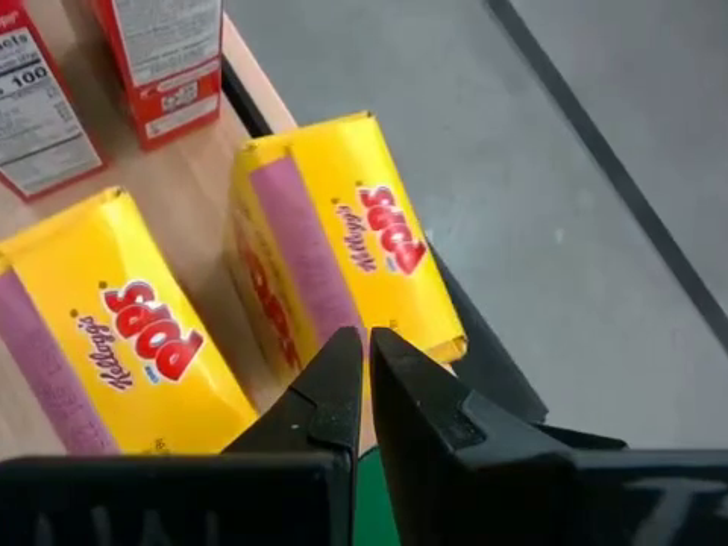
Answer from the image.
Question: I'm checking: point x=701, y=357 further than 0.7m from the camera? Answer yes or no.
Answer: Yes

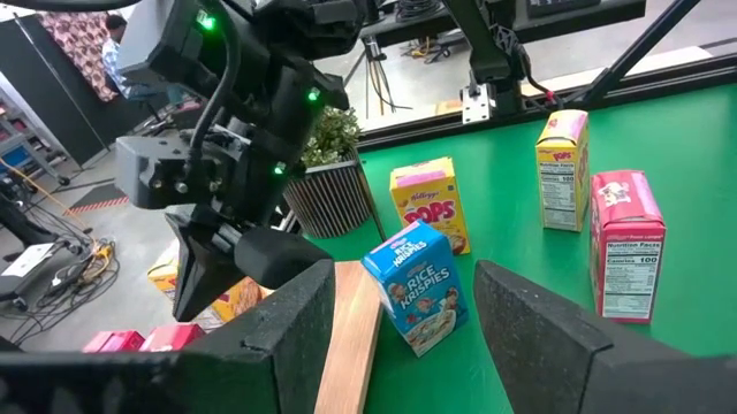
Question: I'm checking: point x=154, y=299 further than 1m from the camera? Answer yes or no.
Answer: Yes

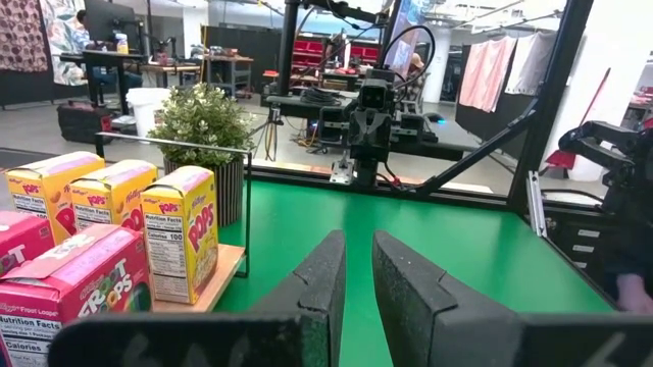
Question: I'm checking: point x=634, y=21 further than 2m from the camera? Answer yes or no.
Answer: Yes

